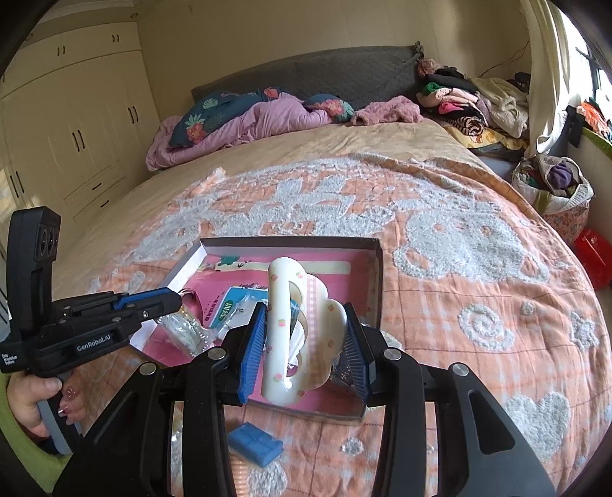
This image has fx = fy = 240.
Judging by depth only, is the spot at (300, 98) nearer to the viewer than the spot at (166, 239)?
A: No
B: Yes
Answer:
A: No
What depth does the camera see the spot at (167, 373) at?
A: 11.0 centimeters
B: 3.8 centimeters
C: 2.2 centimeters
D: 6.5 centimeters
Answer:
D: 6.5 centimeters
If I drew a straight line from the spot at (167, 373) to the spot at (358, 177), how long would it be?
A: 58.4 centimeters
B: 123.7 centimeters
Answer:
A: 58.4 centimeters
Give me the depth of the spot at (358, 177).
A: 117.1 centimeters
B: 27.4 centimeters
C: 242.2 centimeters
D: 56.7 centimeters
Answer:
D: 56.7 centimeters
what is distance of the spot at (178, 95) to the camera
A: 561.2 centimeters
B: 330.6 centimeters
C: 194.8 centimeters
Answer:
C: 194.8 centimeters
How far off is the spot at (430, 181) from whoever took this picture?
A: 49.0 centimeters
B: 25.1 centimeters
Answer:
A: 49.0 centimeters
